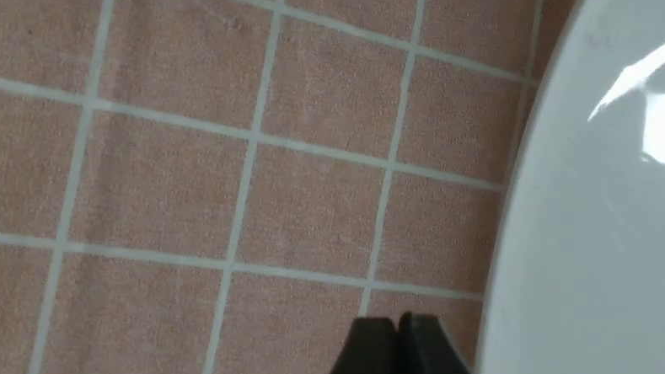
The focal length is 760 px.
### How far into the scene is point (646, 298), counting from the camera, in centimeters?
Approximately 29.1cm.

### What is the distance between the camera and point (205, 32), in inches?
Estimated at 8.8in.

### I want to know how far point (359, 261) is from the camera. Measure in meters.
0.249m or so.

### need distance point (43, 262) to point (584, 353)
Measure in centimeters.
I get 18.9cm.

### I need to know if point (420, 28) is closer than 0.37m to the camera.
yes

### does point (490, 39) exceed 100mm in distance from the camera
yes

